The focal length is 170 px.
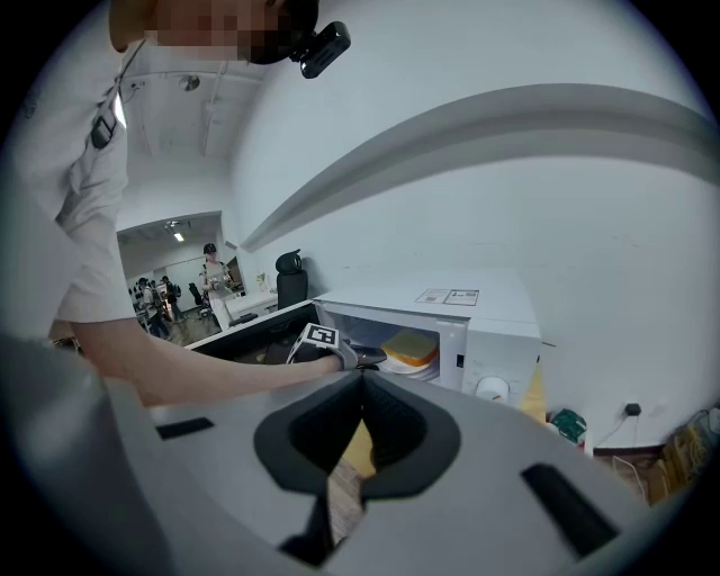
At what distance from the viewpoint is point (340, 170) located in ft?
2.457

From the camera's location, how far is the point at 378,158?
66.9cm

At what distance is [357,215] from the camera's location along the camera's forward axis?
2.802ft

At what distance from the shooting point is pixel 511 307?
0.180m

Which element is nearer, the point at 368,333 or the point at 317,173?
the point at 368,333

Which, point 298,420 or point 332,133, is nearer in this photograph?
point 298,420

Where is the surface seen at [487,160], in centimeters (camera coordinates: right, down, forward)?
(42.1, -42.9, 41.5)

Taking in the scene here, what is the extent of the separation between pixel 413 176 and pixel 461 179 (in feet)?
0.646

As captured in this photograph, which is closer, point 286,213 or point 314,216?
point 314,216

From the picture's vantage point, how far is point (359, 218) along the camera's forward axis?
849mm

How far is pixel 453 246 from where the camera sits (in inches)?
23.13

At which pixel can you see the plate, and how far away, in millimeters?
(416, 371), 365 millimeters

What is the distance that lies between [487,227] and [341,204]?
740 millimetres

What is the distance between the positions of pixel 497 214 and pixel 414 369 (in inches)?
21.84

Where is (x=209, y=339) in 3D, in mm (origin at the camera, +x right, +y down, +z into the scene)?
(-329, 112, 284)

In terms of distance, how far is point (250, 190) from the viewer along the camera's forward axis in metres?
1.509

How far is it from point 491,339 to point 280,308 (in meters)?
1.450

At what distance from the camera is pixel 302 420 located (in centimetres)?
5.6
